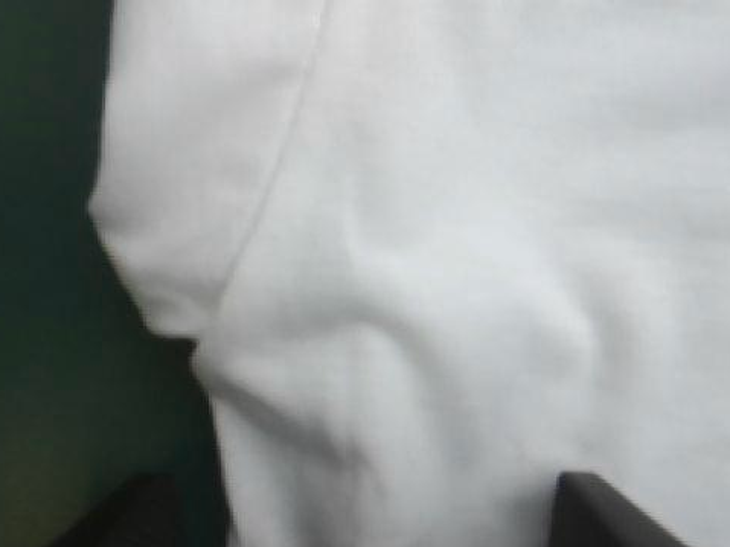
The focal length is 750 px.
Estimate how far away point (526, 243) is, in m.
0.13
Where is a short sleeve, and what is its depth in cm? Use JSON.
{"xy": [189, 69], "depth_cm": 11.6}
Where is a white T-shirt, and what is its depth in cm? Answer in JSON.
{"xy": [473, 250], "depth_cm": 12.3}
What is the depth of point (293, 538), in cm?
12.1
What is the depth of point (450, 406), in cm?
12.1
